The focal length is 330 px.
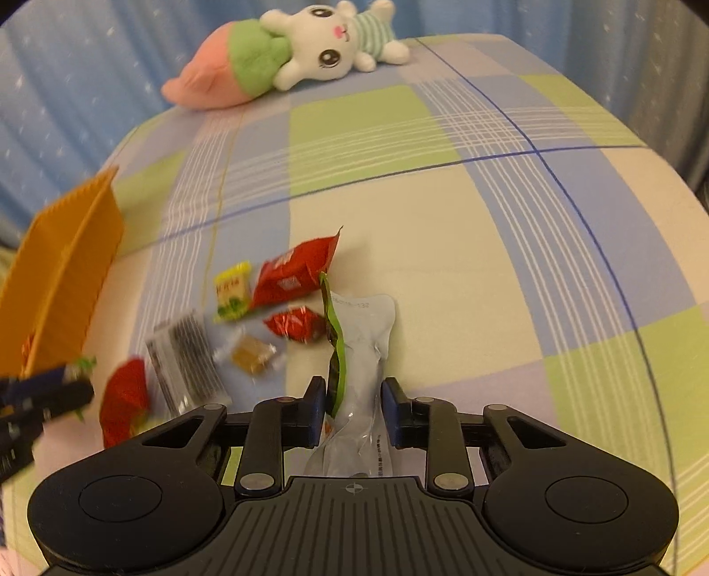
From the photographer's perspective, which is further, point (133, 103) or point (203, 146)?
point (133, 103)

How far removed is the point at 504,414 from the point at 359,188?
215 mm

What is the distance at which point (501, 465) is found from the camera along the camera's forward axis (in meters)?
0.066

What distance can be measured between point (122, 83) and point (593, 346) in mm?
886

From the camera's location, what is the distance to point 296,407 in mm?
98

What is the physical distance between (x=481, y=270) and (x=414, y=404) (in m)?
0.126

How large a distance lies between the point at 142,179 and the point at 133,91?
1.265 feet

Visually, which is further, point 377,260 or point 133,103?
point 133,103

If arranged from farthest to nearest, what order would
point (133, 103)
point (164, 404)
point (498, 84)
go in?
point (133, 103) > point (498, 84) > point (164, 404)

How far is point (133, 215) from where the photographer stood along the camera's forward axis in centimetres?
32.5

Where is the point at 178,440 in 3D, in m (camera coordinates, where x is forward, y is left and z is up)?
(0.074, 0.046, -0.036)

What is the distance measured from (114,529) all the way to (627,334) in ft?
0.784

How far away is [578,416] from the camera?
0.140 meters

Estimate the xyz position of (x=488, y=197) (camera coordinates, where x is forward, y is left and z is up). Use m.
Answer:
(0.223, -0.100, 0.081)

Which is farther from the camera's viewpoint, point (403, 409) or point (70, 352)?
point (70, 352)

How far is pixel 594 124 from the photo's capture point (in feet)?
0.802

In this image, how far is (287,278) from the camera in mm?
193

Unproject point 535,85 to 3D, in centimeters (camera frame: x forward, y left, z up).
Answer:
(29.7, -22.5, 27.5)

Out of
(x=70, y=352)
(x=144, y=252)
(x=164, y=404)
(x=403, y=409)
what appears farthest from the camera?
(x=144, y=252)

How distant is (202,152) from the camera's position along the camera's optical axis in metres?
0.352

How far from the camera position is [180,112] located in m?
0.475

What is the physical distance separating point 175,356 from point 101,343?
0.130m

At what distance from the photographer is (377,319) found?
0.530 feet
